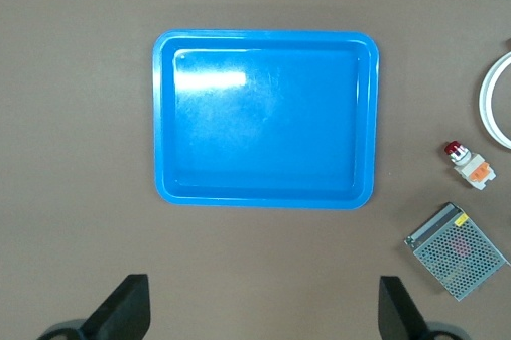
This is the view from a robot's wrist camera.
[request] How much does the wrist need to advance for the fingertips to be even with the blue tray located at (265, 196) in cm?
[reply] ~44.4 centimeters.
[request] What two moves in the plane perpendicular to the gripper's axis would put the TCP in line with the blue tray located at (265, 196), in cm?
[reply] 2.6 centimeters left and 4.9 centimeters down.
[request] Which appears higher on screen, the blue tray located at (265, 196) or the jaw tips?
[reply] The blue tray located at (265, 196).
